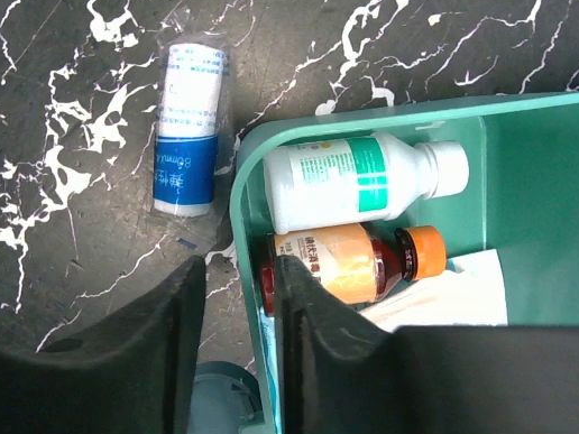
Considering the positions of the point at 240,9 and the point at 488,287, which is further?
the point at 488,287

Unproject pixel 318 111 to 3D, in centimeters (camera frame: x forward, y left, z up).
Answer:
(24.5, -1.6, 5.8)

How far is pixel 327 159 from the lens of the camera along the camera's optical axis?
20.7 cm

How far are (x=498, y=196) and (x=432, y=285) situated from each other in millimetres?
65

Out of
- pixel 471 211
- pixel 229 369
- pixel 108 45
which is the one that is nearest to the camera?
pixel 229 369

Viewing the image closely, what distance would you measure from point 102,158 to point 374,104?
153mm

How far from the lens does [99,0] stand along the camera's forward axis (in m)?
0.216

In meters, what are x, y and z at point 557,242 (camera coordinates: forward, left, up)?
(0.223, -0.131, -0.013)

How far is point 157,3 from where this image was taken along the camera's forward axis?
220 millimetres

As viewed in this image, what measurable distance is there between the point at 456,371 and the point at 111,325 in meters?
0.067

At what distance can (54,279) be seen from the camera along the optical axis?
0.249m

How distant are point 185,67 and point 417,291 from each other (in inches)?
6.76

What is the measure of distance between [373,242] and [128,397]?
0.161 meters

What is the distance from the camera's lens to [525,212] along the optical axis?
9.51 inches

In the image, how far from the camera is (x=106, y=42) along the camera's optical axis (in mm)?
221

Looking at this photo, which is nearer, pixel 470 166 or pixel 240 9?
pixel 240 9

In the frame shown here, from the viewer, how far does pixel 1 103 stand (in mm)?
221

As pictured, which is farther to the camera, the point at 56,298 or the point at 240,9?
the point at 56,298

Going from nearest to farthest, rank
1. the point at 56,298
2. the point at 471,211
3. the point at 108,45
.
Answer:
the point at 108,45, the point at 56,298, the point at 471,211

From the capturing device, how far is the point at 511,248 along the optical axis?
0.259 m

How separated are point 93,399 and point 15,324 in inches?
9.29

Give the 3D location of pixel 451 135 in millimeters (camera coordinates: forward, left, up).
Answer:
(258, -93, 47)

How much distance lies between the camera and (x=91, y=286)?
253 mm
